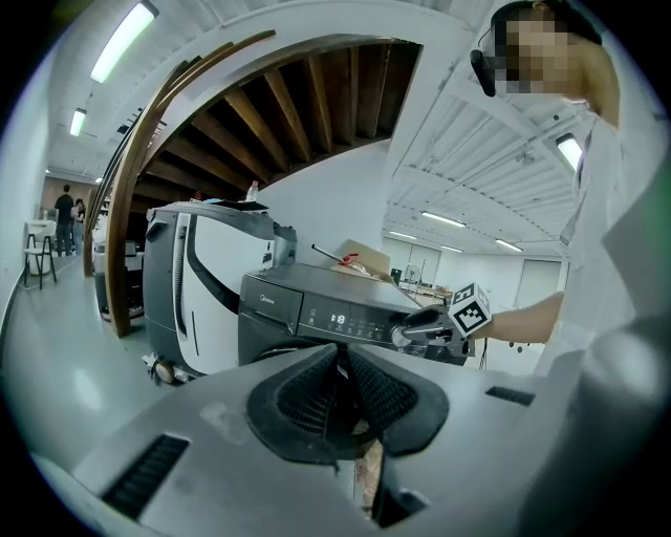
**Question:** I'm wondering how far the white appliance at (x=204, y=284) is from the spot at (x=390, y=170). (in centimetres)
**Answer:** About 232.4 centimetres

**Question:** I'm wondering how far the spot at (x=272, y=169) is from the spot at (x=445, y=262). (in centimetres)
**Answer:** About 653.7 centimetres

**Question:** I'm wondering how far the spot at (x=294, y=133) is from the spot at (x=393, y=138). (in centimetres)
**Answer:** About 107.8 centimetres

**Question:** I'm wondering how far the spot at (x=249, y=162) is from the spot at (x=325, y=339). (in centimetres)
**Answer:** About 165.1 centimetres

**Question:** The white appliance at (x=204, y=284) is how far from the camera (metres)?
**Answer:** About 0.559 metres

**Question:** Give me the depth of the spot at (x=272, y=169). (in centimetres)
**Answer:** About 157.4 centimetres

